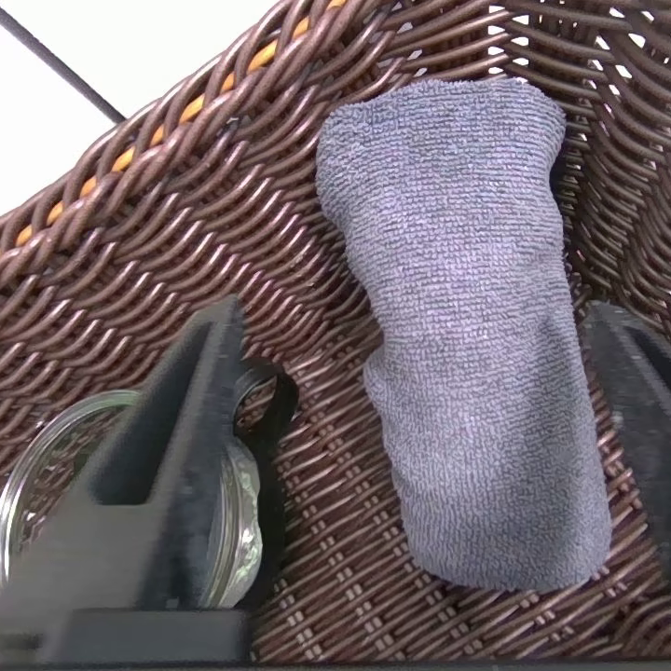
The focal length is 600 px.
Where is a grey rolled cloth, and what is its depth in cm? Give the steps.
Position in the image: (469, 346)
Endpoints: (431, 80), (491, 588)
Span in pixels = √((491 - 431)² + (588 - 80)²) = 512 px
Physical span ≈ 12.4 cm
Distance from the camera = focal length · physical span / span in pixels = 600 · 12.4 / 512 = 14.5 cm
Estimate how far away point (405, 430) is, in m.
0.15
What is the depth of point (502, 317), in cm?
13.9
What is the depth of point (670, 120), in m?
0.13
